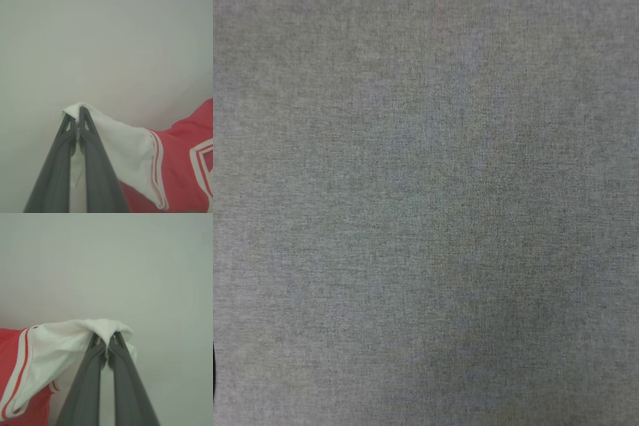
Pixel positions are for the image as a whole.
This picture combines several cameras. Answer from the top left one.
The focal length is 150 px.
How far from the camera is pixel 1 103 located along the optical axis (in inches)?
9.41

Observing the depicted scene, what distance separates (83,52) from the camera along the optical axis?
10.91 inches

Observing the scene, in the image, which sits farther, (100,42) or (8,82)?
(100,42)

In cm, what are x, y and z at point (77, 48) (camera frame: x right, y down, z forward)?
(-5.4, -11.2, 27.1)

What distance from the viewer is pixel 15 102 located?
0.817 ft

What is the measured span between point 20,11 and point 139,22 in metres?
0.228

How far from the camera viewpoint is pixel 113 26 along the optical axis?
28.5 cm

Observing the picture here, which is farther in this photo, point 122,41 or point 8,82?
point 122,41

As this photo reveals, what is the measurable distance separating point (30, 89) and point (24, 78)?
0.022 meters

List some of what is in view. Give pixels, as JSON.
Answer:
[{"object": "garment", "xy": [193, 138]}]

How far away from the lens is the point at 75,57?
0.273 m

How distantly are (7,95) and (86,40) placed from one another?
18.4cm

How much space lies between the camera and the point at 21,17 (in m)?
0.213

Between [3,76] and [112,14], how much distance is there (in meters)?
0.236

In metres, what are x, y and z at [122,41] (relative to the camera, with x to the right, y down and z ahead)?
(0.033, -0.135, 0.304)

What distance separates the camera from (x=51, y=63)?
25.7cm

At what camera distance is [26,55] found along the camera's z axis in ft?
0.777

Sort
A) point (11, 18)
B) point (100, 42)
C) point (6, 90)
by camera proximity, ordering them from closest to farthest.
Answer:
1. point (11, 18)
2. point (6, 90)
3. point (100, 42)
